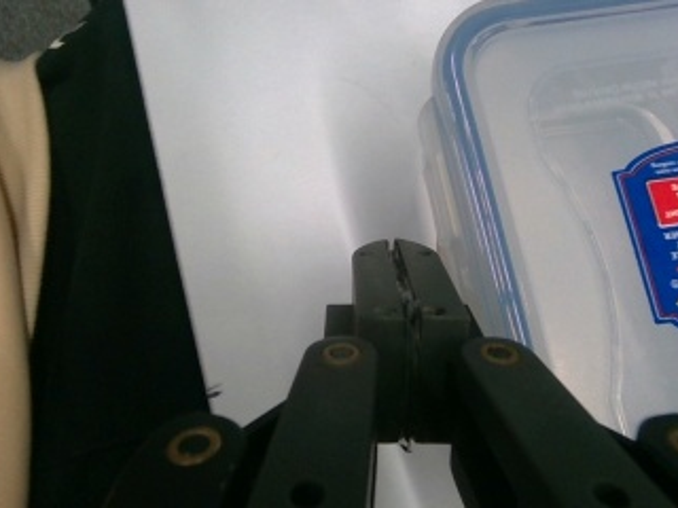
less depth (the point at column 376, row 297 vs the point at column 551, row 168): point at column 376, row 297
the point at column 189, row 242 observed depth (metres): 0.144
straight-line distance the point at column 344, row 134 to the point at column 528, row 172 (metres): 0.059
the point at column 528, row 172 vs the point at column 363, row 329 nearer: point at column 363, row 329
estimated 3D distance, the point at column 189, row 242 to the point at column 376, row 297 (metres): 0.079
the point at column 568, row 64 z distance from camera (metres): 0.148
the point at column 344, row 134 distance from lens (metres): 0.151
